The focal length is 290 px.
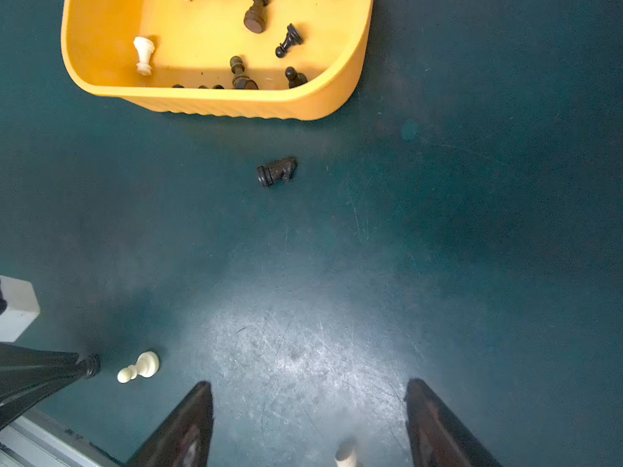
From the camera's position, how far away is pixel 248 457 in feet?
0.793

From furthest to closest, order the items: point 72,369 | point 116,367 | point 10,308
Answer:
point 116,367, point 72,369, point 10,308

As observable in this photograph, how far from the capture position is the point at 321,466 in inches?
8.89

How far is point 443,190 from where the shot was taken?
0.215m

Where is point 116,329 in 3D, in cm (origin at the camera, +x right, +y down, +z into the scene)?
(-20.1, 9.2, 28.4)

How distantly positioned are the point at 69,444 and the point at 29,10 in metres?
0.477

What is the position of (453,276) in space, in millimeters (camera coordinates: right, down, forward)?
(101, 29, 210)

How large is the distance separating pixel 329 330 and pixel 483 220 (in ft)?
0.445

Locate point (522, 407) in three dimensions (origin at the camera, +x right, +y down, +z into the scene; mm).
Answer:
(140, 108, 196)

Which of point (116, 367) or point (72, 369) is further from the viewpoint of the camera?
point (116, 367)

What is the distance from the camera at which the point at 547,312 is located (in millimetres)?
195

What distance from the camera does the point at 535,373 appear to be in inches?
7.68

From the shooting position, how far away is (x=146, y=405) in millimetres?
270

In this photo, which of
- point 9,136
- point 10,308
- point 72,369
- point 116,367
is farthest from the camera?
point 9,136

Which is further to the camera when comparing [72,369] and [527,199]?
[72,369]

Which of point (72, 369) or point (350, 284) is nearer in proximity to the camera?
point (350, 284)

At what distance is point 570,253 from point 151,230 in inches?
13.36

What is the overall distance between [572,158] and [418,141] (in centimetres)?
9.7

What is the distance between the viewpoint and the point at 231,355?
25.0cm

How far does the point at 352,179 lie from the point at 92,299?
29.3cm

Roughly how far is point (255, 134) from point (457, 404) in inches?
9.97

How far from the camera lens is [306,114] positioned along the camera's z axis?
21.4 cm

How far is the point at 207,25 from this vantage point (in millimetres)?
272
